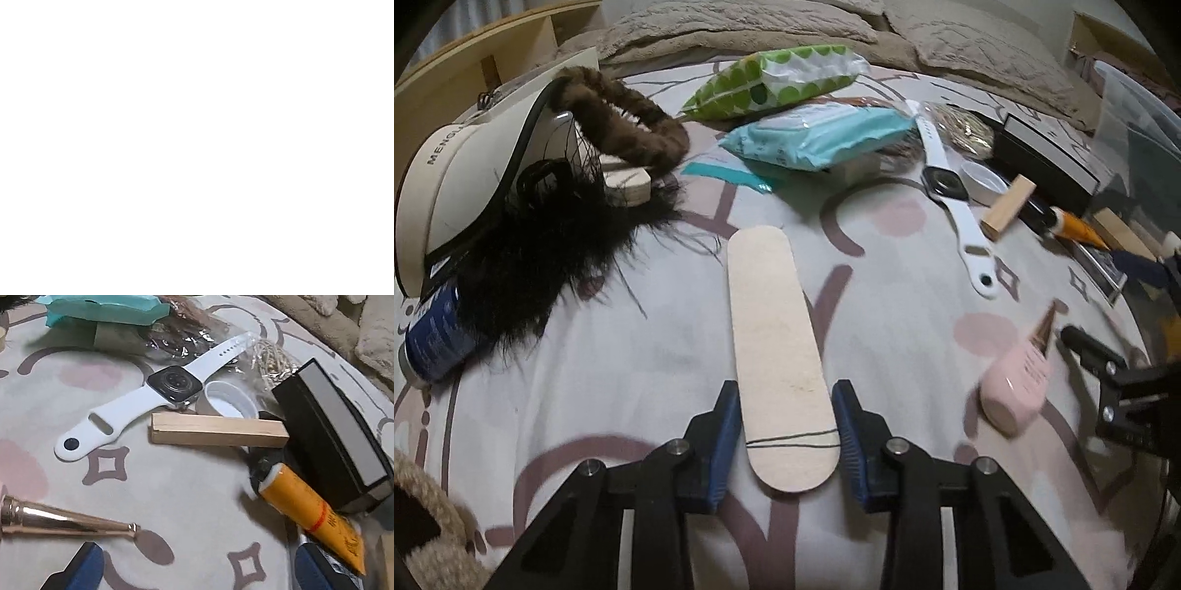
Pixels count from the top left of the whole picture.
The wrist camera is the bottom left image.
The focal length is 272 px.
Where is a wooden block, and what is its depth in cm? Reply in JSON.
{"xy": [216, 430], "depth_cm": 17.4}
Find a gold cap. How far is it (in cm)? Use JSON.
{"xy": [59, 519], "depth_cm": 10.8}
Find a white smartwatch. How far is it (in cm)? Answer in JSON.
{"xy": [167, 390], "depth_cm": 19.4}
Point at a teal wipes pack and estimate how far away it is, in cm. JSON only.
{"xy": [106, 304], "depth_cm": 16.0}
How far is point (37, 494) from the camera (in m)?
0.12
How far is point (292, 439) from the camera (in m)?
0.19
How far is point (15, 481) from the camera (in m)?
0.11
